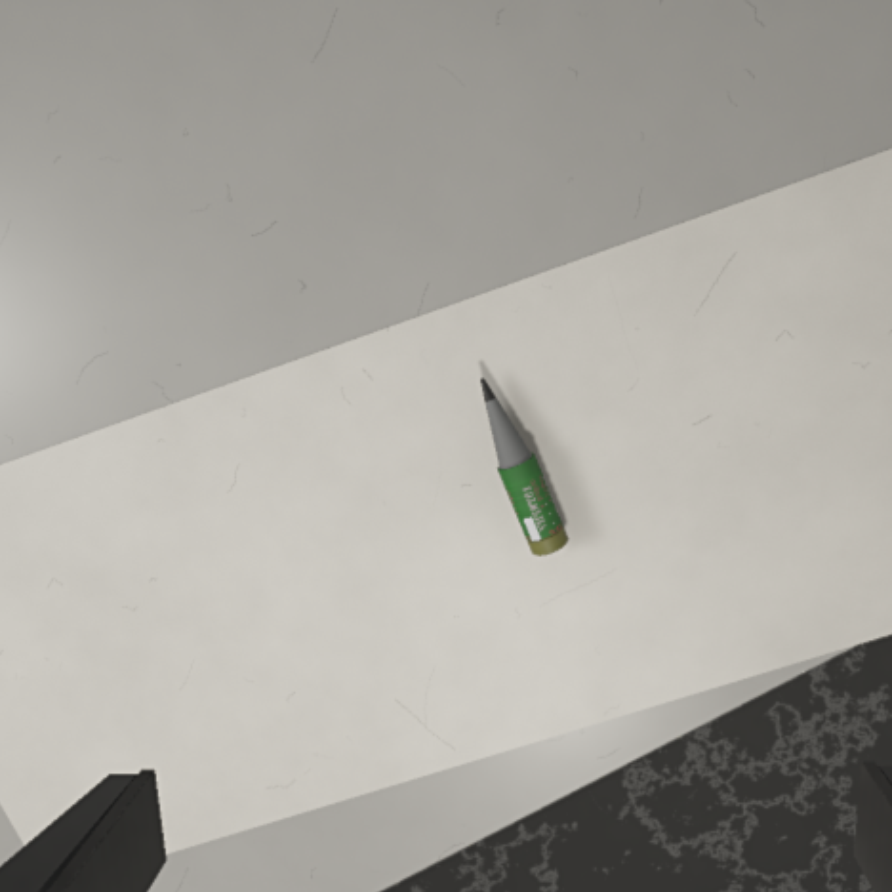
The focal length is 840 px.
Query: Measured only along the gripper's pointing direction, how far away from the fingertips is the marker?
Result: 25.4 centimetres.
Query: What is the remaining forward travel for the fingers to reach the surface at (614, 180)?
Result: 26.9 centimetres.
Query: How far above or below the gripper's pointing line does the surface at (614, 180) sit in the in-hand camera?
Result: Up by 12.1 centimetres.
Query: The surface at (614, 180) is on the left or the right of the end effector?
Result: Right.
